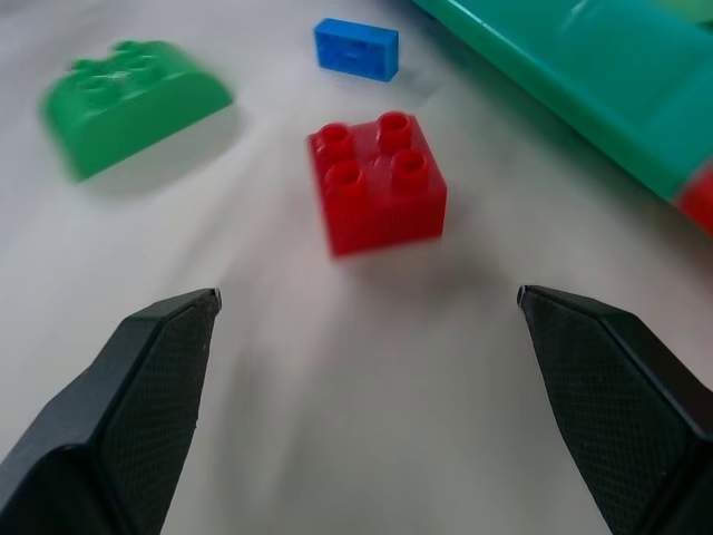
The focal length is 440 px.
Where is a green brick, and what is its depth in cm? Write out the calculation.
Position in the image: (133, 103)
Opposite edges: (53, 135), (194, 61)
Apparent span = √((194 - 53)² + (135 - 61)²) = 159 px
Physical span ≈ 5.4 cm
Depth = focal length × physical span / apparent span = 440 × 5.4 / 159 = 14.9 cm
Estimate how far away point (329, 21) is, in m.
0.16
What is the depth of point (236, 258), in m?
0.12
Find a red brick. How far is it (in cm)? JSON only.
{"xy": [379, 183], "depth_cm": 11.1}
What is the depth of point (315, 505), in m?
0.09
